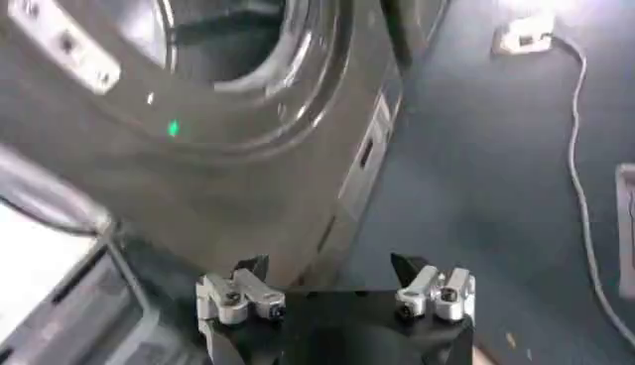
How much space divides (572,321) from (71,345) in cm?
99.5

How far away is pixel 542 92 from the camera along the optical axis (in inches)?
26.77

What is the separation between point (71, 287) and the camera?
76.6cm

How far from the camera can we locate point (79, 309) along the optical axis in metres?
0.75

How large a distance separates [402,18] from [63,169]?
75.0 centimetres

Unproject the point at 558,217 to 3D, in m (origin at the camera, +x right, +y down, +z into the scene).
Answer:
(0.455, 0.065, 0.608)

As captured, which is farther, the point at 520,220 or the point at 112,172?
the point at 520,220

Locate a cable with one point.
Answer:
(580, 199)

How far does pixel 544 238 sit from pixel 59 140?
29.08 inches

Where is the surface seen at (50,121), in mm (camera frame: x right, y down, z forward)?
(-233, -54, 285)

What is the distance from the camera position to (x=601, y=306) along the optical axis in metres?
0.51

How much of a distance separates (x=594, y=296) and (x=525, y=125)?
1.132 feet

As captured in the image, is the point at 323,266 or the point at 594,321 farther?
the point at 323,266

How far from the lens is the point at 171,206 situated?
388mm

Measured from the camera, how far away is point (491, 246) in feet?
2.10

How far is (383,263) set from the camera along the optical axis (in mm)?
724

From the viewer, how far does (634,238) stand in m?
0.54
